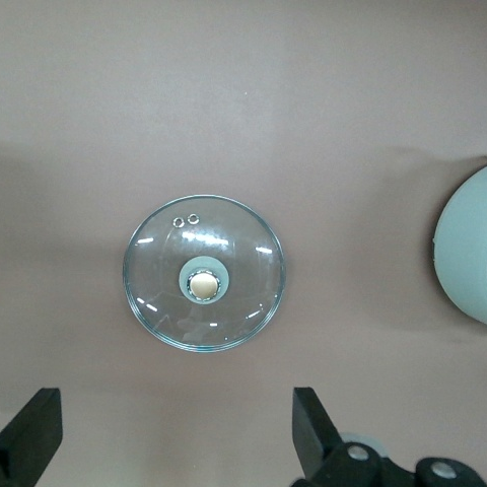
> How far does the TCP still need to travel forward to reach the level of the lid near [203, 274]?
Around 34.7 cm.
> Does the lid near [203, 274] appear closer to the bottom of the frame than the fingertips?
No.
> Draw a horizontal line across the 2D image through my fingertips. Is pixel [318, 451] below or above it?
Below.
